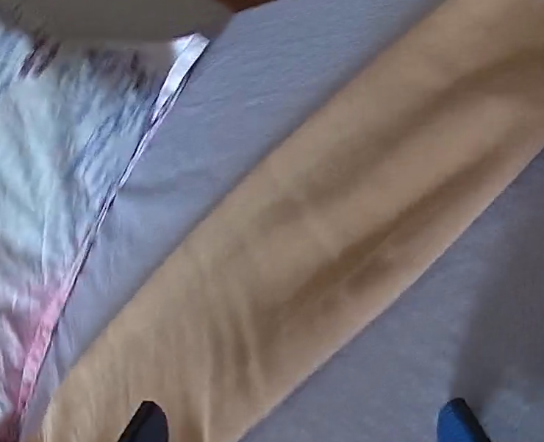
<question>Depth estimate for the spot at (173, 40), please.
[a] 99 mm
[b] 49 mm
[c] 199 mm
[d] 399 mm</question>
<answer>[d]</answer>
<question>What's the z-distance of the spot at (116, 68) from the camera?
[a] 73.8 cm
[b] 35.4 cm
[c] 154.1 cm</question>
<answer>[b]</answer>
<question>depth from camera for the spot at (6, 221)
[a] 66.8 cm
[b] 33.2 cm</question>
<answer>[b]</answer>
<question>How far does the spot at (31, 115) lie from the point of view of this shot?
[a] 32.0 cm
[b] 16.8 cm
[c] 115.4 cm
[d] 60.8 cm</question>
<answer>[a]</answer>
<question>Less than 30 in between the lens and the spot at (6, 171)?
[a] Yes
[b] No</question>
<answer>[a]</answer>
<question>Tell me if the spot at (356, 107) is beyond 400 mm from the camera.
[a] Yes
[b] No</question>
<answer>[b]</answer>
